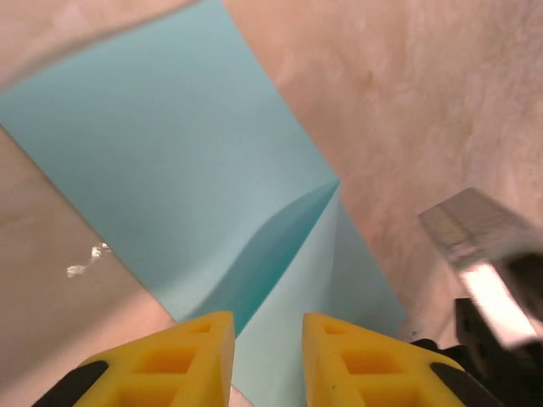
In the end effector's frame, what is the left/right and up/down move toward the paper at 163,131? Left: 0.039 metres and up: 0.043 metres
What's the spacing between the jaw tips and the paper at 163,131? About 0.078 metres
